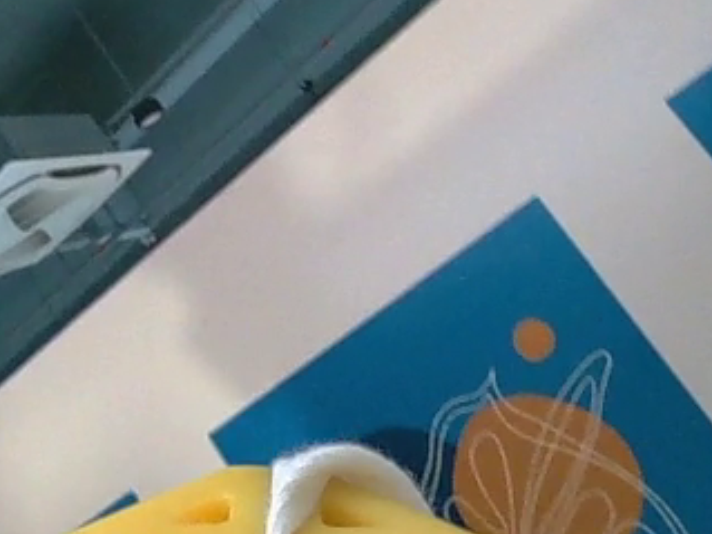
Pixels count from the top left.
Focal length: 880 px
Operator: Guess how far the inside-out t-shirt @ column 322, row 470 is from the lens.
Robot: About 89 millimetres
Operator: Let me know the depth of pixel column 242, row 175.
Robot: About 851 millimetres
Operator: Depth to pixel column 393, row 452, please.
Robot: About 834 millimetres
Operator: I want to know how far pixel column 181, row 146 is from the camera.
Robot: About 4540 millimetres
Operator: How far is the inside-out t-shirt @ column 322, row 470 located from pixel column 393, row 452?
Robot: About 761 millimetres
